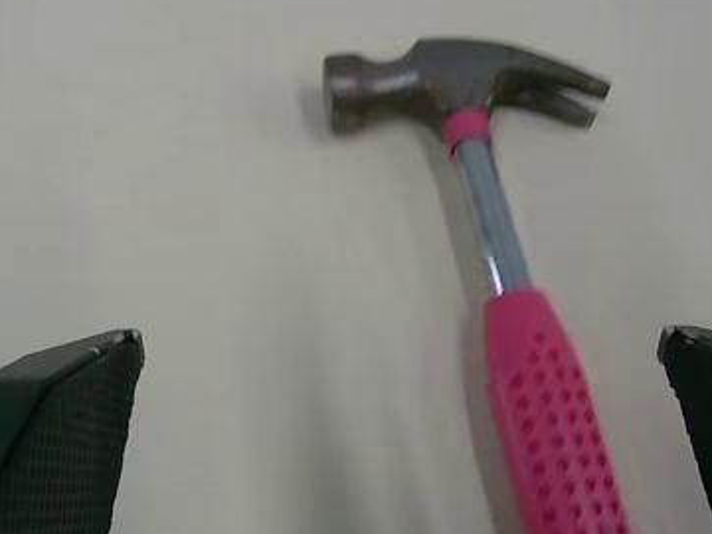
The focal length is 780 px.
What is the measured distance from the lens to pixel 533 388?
0.161 metres

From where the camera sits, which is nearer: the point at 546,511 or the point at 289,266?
the point at 546,511

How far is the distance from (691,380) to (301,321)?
4.07 inches

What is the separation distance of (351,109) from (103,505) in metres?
0.133

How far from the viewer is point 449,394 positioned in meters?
0.177

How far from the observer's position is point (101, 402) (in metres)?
0.087

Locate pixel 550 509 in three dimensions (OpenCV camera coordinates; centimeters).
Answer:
(3.7, 4.7, 15.0)

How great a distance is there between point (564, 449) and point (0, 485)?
0.383ft

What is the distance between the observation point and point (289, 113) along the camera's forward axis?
211mm

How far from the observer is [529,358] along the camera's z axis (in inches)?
6.47

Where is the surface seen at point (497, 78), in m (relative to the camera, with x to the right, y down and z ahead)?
(0.035, -0.048, 0.199)

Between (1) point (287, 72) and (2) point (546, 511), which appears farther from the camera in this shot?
(1) point (287, 72)

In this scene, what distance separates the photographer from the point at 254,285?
18.8cm

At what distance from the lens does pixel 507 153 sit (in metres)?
0.207

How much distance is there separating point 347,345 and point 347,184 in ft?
0.145

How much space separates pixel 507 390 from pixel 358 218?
60 millimetres

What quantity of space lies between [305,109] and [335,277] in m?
0.051

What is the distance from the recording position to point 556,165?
205mm

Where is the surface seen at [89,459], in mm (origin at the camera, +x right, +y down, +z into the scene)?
(-29, 21, 82)

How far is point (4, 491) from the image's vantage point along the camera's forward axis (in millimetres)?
62
